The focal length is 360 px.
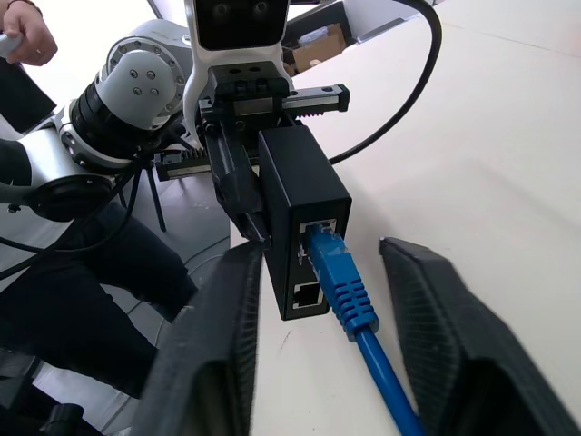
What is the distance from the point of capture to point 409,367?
0.257 feet

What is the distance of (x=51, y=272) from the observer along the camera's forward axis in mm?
579

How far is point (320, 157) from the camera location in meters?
0.124

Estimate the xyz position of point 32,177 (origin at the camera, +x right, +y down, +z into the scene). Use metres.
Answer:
(-0.188, -0.030, 0.263)

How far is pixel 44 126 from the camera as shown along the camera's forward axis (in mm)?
282

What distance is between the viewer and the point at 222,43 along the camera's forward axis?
0.157 meters

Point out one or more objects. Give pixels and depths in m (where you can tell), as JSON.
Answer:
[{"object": "small black box", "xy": [300, 218], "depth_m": 0.109}, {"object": "still-plugged blue Ethernet cable", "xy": [349, 295]}]

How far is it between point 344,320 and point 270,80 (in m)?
0.118

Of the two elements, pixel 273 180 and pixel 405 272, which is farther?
pixel 273 180

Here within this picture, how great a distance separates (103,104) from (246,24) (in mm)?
142

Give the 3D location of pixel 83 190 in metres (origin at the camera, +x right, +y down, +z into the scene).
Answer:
(-0.158, -0.021, 0.278)

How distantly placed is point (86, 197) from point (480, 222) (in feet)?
0.975

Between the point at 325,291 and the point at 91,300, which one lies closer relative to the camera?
the point at 325,291

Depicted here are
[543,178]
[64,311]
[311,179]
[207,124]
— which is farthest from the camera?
[64,311]

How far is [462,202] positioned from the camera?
26.8 cm

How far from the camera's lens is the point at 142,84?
0.758 feet

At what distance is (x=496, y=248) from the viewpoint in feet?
0.750
